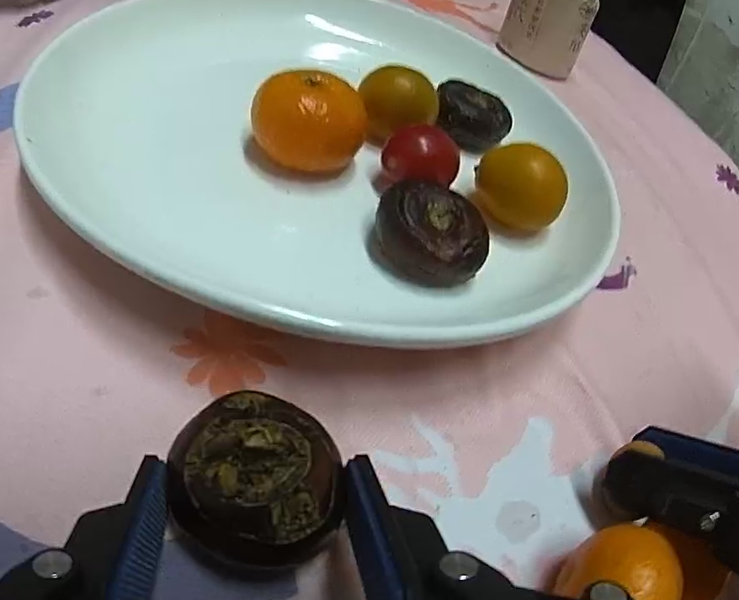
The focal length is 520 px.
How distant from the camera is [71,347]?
13.3cm

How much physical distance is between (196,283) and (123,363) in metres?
0.042

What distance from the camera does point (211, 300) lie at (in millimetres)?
118

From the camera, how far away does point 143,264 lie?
11.7 cm

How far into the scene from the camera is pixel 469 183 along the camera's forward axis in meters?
0.230

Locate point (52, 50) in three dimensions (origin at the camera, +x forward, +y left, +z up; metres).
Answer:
(0.174, 0.129, 0.112)

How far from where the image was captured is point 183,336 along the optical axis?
0.148 meters

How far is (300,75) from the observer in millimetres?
182

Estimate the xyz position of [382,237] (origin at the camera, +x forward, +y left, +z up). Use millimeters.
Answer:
(172, -5, 21)

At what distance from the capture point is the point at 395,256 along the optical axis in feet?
0.559

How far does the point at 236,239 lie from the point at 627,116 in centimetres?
34.8

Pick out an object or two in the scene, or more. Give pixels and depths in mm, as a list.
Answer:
- white oval plate (127, 139): 186 mm
- red tomato (419, 153): 189 mm
- dark round fruit (255, 480): 102 mm
- pale drink can (547, 17): 330 mm
- mandarin (307, 119): 177 mm

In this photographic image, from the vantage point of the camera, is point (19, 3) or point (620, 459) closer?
point (620, 459)

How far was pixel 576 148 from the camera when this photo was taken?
236 mm

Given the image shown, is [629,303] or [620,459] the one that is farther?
[629,303]

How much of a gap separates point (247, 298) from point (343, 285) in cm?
5.4

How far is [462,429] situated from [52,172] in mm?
153

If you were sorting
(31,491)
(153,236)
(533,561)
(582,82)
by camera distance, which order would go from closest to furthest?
(31,491)
(533,561)
(153,236)
(582,82)
